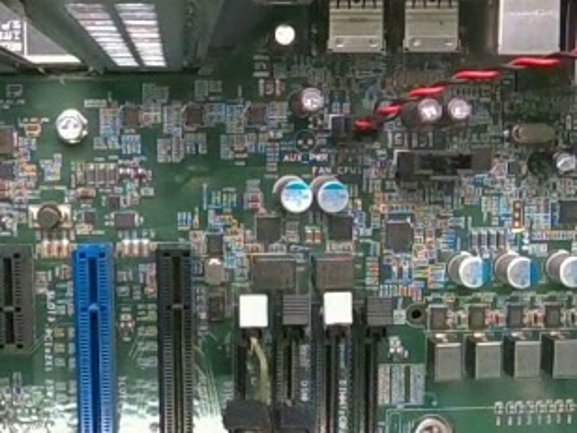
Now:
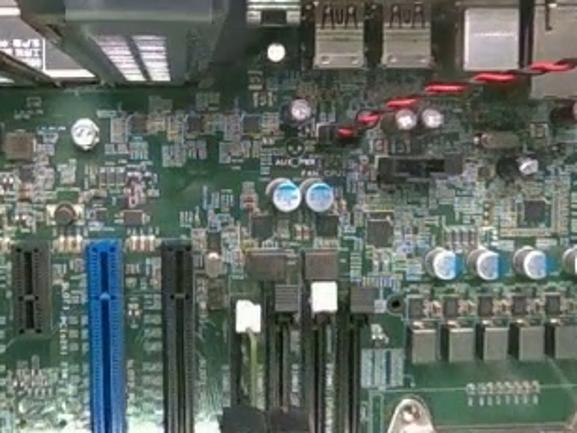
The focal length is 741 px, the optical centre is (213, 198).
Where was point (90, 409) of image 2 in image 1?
[78, 431]
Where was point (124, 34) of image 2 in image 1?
[106, 4]
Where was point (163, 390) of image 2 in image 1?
[159, 410]
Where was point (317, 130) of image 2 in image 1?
[330, 121]
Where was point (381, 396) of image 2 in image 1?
[399, 415]
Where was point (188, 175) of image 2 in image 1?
[186, 172]
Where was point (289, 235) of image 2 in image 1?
[298, 238]
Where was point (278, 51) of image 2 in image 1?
[287, 33]
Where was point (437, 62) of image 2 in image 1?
[465, 46]
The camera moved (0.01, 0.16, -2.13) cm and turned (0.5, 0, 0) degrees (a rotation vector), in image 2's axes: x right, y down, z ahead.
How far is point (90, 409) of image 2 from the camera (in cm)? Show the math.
Same point in image 1: (78, 431)
Lens distortion: small
Corrected for the turn = (78, 431) rotated by (-0.5, 0, 0) degrees = (78, 438)
Disparity in y = 438 - 409 = 29 px
Pixels from centre = 438 - 198 = 240 px
Depth = (focal length * move down - pixels from centre * move ahead) / disparity = (741 * 0.16 - 240 * (-2.13)) / 29 = (118.56 - (-511.2)) / 29 = 629.76 / 29 = 21.7 cm
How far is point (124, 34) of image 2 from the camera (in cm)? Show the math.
Same point in image 1: (106, 4)
Lens distortion: small
Corrected for the turn = (106, 4) rotated by (-0.5, 0, 0) degrees = (106, 11)
Disparity in y = 11 - 34 = -23 px
Pixels from centre = 11 - 198 = -187 px
Depth = (focal length * move down - pixels from centre * move ahead) / disparity = (741 * 0.16 - (-187) * (-2.13)) / (-23) = (118.56 - 398.31) / (-23) = -279.75 / (-23) = 12.2 cm
